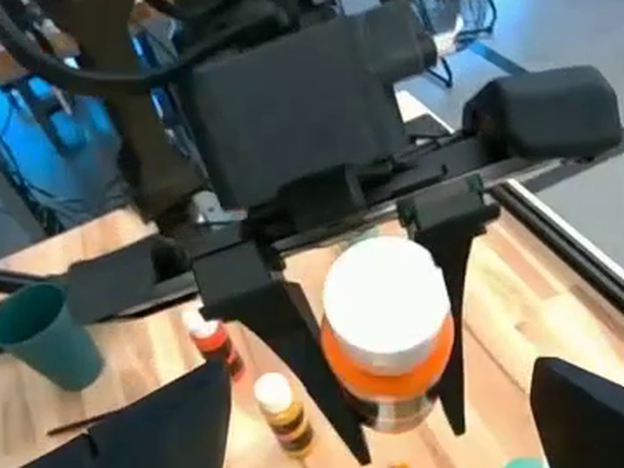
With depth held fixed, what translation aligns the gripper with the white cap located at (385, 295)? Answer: left by 0.1 centimeters; up by 1.2 centimeters
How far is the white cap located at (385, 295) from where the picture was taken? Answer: 12.3 centimeters
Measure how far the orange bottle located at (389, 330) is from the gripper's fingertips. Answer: 1.6 centimeters
